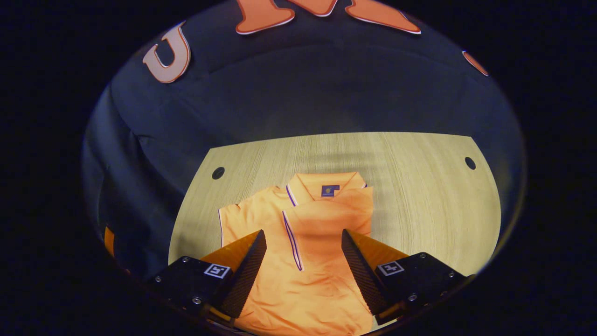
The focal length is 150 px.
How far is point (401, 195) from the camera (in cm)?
27.9
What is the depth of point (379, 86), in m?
0.243
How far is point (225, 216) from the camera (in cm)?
33.2
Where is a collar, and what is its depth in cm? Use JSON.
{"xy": [309, 187], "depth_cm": 34.4}
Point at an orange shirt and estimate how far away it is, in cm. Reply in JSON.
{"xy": [305, 237], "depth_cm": 26.9}
